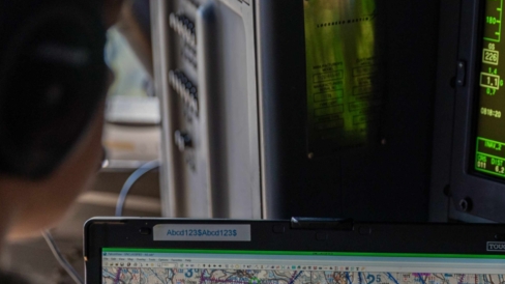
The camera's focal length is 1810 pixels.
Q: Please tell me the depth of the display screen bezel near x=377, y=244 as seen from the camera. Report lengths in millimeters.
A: 1298
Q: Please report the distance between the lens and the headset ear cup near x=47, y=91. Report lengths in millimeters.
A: 861
